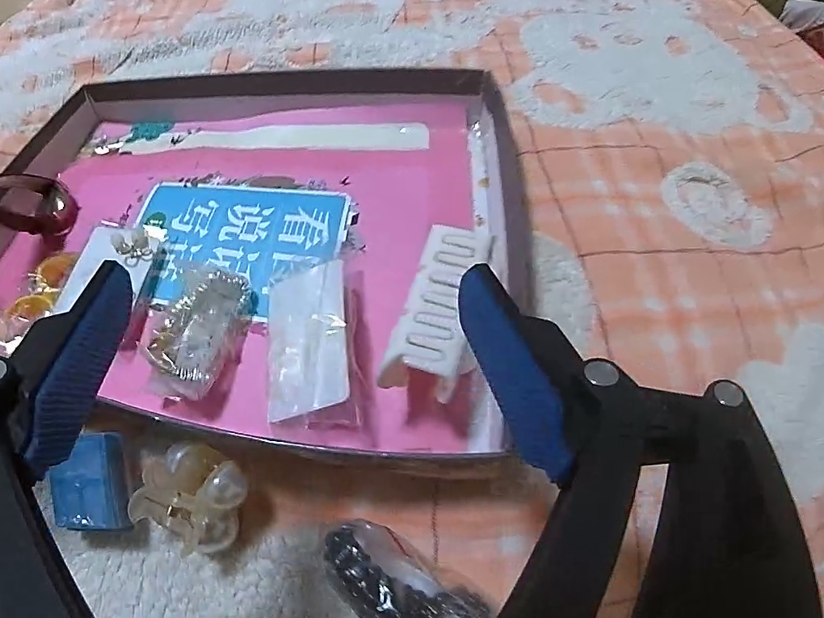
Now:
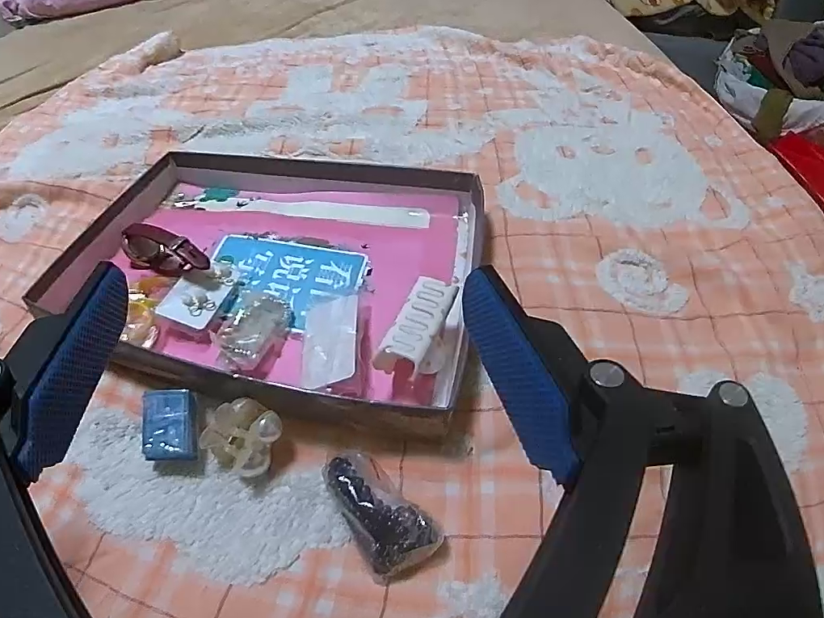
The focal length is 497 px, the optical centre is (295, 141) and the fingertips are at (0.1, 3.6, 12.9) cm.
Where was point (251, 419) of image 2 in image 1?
[199, 479]
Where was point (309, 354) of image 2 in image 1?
[278, 359]
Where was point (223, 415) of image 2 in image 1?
[157, 474]
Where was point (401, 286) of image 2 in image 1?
[404, 240]
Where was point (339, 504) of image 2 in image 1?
[347, 597]
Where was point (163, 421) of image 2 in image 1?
[77, 480]
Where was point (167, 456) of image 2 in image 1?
[90, 529]
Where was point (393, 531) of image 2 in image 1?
out of view
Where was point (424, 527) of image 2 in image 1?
out of view
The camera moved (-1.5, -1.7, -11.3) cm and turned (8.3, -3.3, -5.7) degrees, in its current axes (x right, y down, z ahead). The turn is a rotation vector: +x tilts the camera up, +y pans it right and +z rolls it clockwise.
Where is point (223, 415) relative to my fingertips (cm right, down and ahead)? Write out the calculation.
Match in image 1: (157, 474)
Lens distortion: too large to triangulate
Estimated depth ≈ 24.2 cm
Right of the camera ≈ -4.0 cm
Down from the camera ≈ 15.1 cm
From the fingertips = (right, down, depth) - fingertips = (-4.0, 15.1, 24.2) - (0.1, 3.6, 12.9) = (-4.1, 11.5, 11.3) cm
If I closed now, would that point be between the fingertips? no
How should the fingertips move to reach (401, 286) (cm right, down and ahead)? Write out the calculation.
Match in image 1: (404, 240)
Lens distortion: too large to triangulate
Estimated depth ≈ 34.4 cm
Right of the camera ≈ 7.6 cm
Down from the camera ≈ 10.5 cm
From the fingertips = (right, down, depth) - fingertips = (7.6, 10.5, 34.4) - (0.1, 3.6, 12.9) = (7.5, 6.9, 21.5) cm
If I closed now, would that point be between the fingertips? no
